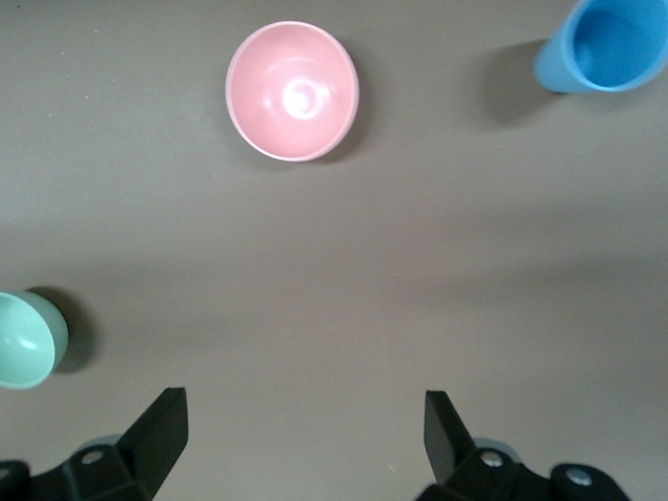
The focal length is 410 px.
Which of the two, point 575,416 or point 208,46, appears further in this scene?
point 575,416

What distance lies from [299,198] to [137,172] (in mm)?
208

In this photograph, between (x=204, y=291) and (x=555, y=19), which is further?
(x=204, y=291)

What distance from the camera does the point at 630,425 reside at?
50.0cm

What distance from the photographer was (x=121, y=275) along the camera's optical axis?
0.538 metres

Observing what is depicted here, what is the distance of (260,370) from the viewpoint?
0.545 metres

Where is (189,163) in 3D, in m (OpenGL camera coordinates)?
(-0.180, 0.109, -0.492)

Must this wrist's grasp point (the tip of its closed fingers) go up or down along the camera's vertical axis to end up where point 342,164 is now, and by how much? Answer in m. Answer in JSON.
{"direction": "up", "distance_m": 0.162}

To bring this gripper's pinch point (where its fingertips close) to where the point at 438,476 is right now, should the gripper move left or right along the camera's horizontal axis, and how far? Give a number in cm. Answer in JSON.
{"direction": "right", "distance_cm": 4.3}

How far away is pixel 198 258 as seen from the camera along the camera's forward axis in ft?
1.703

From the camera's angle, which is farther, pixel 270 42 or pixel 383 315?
pixel 383 315

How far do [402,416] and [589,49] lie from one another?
47.6cm

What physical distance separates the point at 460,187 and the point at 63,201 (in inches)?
19.82

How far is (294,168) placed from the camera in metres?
0.479

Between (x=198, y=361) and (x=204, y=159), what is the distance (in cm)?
27.3

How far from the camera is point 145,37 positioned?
18.25 inches

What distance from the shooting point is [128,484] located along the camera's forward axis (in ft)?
0.294

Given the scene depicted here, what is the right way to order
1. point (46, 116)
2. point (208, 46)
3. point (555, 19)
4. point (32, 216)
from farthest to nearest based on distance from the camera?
point (32, 216)
point (46, 116)
point (208, 46)
point (555, 19)

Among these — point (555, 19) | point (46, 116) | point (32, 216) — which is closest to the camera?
point (555, 19)

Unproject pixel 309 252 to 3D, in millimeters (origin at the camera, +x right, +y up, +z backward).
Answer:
(-33, 0, -499)

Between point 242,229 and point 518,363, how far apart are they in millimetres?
382

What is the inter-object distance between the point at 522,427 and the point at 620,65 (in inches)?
16.81

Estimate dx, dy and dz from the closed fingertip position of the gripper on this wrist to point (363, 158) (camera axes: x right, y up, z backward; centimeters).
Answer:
(4.2, 16.8, -30.3)

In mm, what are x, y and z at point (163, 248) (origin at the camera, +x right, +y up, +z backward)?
(-225, 4, -522)

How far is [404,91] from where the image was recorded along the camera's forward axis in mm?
445

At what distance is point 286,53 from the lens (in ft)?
1.404

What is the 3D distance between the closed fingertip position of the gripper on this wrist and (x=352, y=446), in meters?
0.445
